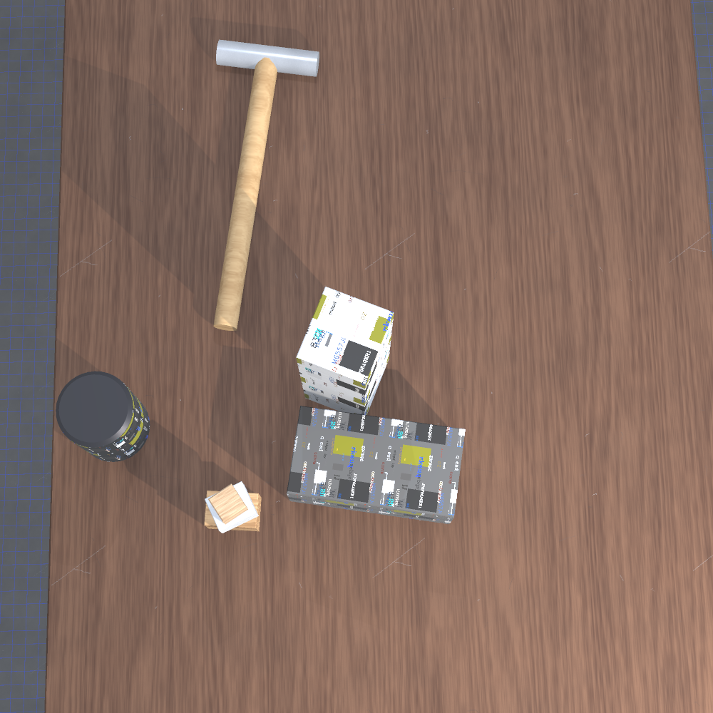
> What distance separates the hammer @ 252,158 from the camera?
1.37 m
> What's the camera depth reading for the can @ 103,416?
1.22 m
> Camera distance of the box @ 376,465?
1.25 m
> How far into the scene is pixel 293,464, counting from the camera?
1.25 m
